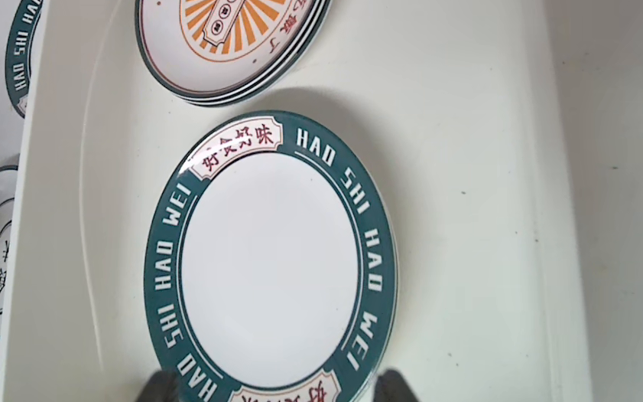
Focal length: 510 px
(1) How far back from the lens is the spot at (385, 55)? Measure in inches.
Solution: About 12.7 inches.
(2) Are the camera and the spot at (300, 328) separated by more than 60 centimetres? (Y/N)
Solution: N
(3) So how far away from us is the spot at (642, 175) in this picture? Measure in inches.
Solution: It's roughly 10.1 inches from the lens.
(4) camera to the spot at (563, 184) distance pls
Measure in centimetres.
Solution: 19.0 centimetres, roughly.
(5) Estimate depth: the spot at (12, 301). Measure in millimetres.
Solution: Estimated at 332 millimetres.
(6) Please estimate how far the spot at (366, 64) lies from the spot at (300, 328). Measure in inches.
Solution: About 6.2 inches.
